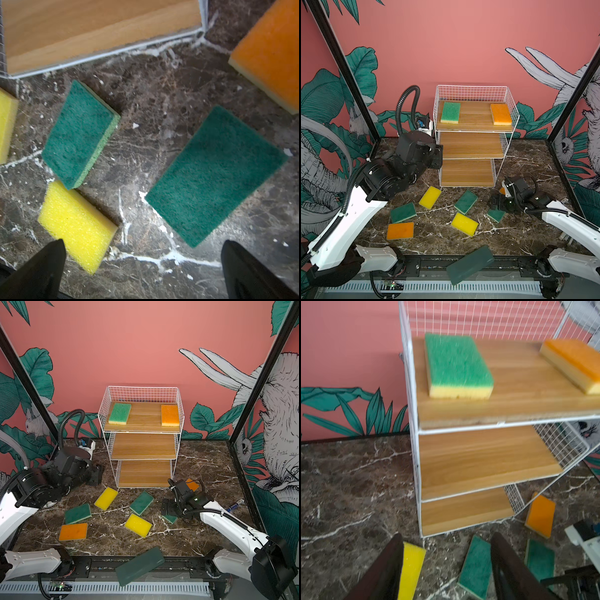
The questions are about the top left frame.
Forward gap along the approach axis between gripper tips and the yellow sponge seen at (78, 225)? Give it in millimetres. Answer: Still 101 mm.
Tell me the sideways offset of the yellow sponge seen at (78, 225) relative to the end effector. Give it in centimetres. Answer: 8.3 cm left, roughly.
